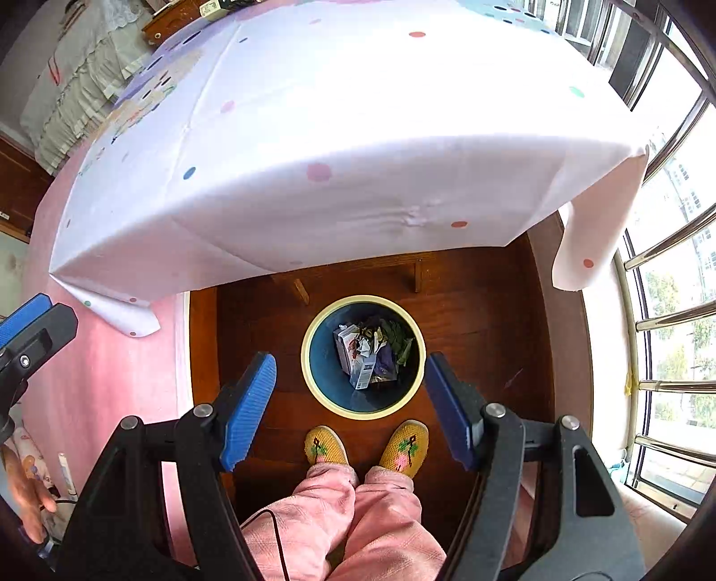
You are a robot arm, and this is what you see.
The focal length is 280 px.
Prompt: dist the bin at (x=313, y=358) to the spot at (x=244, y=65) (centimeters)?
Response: 54.9 centimeters.

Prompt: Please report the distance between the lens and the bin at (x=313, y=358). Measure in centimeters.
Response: 58.6 centimeters.

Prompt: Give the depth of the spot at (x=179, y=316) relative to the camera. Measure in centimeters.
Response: 59.2 centimeters.

